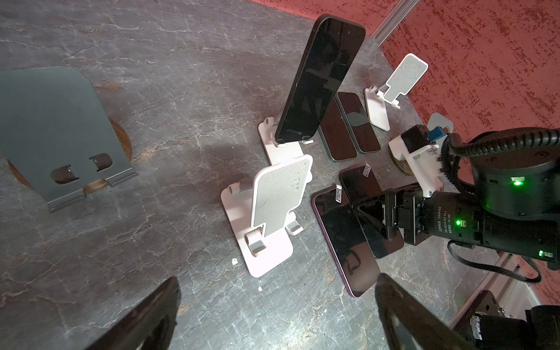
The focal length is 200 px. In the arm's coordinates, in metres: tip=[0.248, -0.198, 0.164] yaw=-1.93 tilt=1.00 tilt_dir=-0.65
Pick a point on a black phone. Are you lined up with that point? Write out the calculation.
Black phone: pixel (321, 78)
Where the gripper would land, going straight down: (219, 284)
Gap right in the picture ≈ 0.070 m
Gap up in the picture ≈ 0.199 m
Picture right, in the arm's axes = (cos(yaw), sin(yaw)) = (cos(-1.93), sin(-1.93)) = (-0.352, -0.936)
Picture up, in the arm's axes = (-sin(yaw), cos(yaw)) = (0.936, -0.352)
Move = gap right × picture right + gap up × picture up = 0.070 × (-0.352, -0.936) + 0.199 × (0.936, -0.352) = (0.162, -0.136) m
New position = tip + move = (0.248, -0.198) + (0.162, -0.136) = (0.410, -0.334) m
Length of the move = √(0.162² + (-0.136)²) = 0.212 m
Lined up (within 0.02 m)? 0.212 ≥ 0.02, so no
